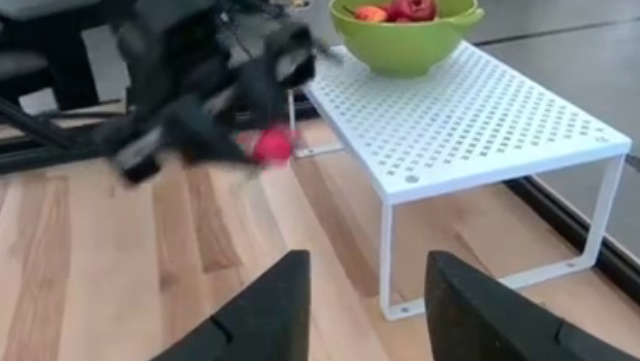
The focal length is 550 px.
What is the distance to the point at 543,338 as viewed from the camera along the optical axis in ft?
0.226

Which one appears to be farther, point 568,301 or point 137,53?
point 568,301

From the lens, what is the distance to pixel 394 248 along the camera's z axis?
21.86 inches

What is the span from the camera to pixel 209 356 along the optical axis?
63 millimetres

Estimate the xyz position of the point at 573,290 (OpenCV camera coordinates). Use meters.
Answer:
(0.231, 0.100, 0.495)

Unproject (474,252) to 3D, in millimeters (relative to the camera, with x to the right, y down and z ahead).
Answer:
(154, 71, 544)

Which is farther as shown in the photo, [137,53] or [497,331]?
[137,53]

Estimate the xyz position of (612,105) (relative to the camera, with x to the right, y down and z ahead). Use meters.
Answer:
(1.543, -0.396, 2.863)

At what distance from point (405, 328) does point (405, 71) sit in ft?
0.843

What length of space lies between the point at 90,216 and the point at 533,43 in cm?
363.8

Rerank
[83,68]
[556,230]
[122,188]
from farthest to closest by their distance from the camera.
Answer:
[83,68], [122,188], [556,230]

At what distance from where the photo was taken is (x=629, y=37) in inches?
145.16

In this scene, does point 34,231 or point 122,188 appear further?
point 122,188

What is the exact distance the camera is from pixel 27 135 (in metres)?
0.713

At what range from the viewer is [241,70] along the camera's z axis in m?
0.399

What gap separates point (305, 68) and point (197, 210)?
25.2 cm

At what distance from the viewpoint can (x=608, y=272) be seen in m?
0.506

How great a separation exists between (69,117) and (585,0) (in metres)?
4.631

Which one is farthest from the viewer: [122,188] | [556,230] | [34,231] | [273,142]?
[122,188]

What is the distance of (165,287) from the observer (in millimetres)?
524

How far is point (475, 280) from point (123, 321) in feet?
1.510

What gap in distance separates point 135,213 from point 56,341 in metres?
0.188

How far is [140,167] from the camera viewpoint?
0.411 metres
